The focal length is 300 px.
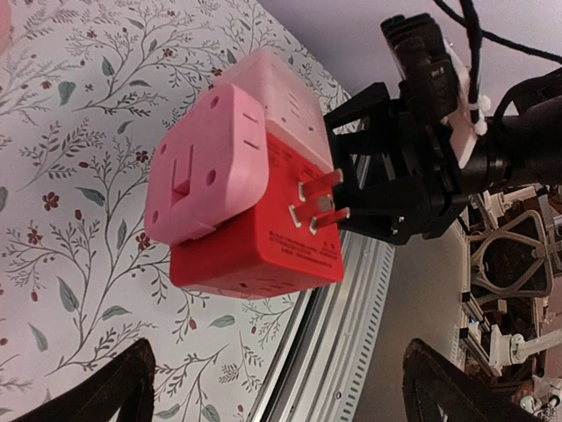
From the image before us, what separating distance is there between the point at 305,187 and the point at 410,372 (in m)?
0.09

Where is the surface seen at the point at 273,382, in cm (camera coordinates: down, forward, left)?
(19.5, 29.4, 0.5)

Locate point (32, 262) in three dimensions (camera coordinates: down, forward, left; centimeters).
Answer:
(4.6, 18.9, 20.5)

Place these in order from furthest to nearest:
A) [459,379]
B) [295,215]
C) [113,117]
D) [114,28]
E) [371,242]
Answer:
1. [371,242]
2. [114,28]
3. [113,117]
4. [295,215]
5. [459,379]

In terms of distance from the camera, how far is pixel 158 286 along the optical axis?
256 millimetres

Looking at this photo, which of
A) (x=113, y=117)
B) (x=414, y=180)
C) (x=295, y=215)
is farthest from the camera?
(x=113, y=117)

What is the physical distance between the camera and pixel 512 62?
44.5cm

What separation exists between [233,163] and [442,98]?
0.335 ft

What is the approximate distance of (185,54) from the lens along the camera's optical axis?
0.36m

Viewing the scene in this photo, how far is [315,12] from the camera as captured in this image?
0.56 metres

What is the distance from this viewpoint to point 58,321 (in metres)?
0.19

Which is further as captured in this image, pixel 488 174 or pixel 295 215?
pixel 488 174

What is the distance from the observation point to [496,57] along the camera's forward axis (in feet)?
1.50

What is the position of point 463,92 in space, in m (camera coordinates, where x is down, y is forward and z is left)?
(-0.053, 0.115, -0.086)

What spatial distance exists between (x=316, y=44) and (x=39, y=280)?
0.67 metres

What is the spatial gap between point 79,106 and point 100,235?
13.8 centimetres

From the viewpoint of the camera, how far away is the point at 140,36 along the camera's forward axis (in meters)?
0.32

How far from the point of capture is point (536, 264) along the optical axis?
113.5 centimetres

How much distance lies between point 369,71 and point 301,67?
7.39 inches

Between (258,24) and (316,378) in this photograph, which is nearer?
(316,378)

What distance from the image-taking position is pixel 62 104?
240mm

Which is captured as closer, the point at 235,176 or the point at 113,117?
the point at 235,176

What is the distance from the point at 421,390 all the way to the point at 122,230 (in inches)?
10.24
